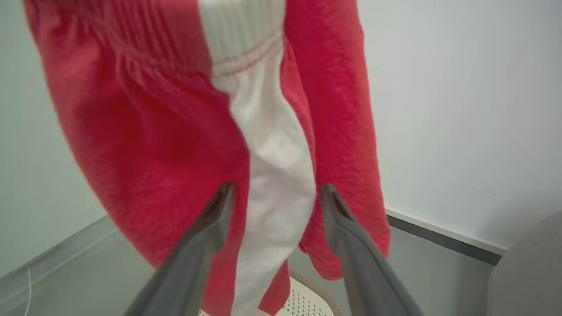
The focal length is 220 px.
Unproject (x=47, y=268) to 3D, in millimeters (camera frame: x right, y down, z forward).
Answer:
(-627, 252, 550)

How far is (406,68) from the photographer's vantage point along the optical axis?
44.9cm

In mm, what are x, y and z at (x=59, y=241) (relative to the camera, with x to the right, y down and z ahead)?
(-706, 211, 664)

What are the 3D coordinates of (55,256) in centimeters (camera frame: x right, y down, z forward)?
(-66.1, 24.1, 60.8)

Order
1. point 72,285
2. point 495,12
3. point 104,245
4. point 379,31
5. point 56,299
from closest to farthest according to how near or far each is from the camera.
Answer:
1. point 495,12
2. point 379,31
3. point 56,299
4. point 72,285
5. point 104,245

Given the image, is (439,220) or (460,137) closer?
(460,137)

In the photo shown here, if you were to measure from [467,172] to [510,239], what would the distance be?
20.4 cm

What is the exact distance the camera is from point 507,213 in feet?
1.501

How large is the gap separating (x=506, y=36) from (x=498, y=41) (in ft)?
0.040

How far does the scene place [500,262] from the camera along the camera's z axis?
49.5 cm

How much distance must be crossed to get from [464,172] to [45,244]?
44.01 inches

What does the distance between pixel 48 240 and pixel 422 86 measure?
1082 mm

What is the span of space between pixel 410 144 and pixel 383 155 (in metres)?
0.074

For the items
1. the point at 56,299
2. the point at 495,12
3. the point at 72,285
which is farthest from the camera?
the point at 72,285

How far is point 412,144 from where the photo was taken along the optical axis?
0.521m

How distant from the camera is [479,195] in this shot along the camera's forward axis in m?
0.479

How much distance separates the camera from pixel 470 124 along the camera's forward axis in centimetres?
42.5

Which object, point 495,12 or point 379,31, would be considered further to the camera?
point 379,31

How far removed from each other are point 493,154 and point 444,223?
228 millimetres

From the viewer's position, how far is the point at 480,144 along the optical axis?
43.1cm

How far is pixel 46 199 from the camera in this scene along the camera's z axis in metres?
0.614

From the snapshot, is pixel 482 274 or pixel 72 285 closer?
pixel 482 274

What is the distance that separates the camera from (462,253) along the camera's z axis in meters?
0.566
